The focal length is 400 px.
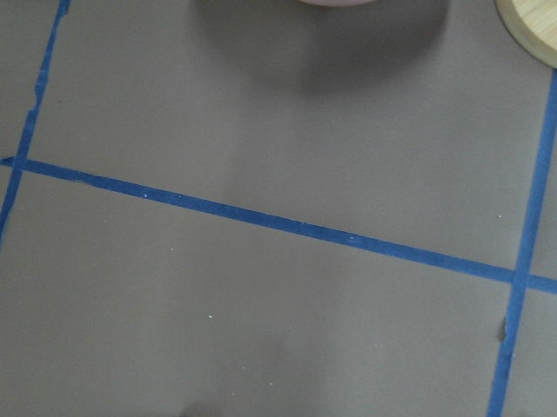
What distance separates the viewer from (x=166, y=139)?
0.326 m

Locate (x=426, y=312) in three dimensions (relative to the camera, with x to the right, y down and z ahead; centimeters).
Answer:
(11.0, 7.9, 29.9)

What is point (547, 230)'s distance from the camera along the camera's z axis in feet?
0.970

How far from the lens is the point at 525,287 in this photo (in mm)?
295

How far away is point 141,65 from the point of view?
333mm

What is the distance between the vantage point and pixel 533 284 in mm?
294

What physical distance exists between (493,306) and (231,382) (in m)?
0.205

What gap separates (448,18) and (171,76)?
0.225 meters

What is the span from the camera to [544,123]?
30.1cm

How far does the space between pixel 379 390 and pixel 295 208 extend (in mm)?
150

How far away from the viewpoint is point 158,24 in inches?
13.14

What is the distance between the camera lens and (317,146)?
0.315 m

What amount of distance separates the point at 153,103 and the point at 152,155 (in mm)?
43

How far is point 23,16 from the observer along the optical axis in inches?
13.56

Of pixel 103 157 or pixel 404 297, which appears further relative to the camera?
pixel 103 157

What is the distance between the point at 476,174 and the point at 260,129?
169 millimetres

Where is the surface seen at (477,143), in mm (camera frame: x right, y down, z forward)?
(151, -48, 305)

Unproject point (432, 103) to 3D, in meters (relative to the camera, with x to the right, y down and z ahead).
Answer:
(0.119, -0.080, 0.310)

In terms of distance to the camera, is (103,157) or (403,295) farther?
(103,157)

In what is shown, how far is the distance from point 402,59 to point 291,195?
137mm

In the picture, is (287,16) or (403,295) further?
(287,16)
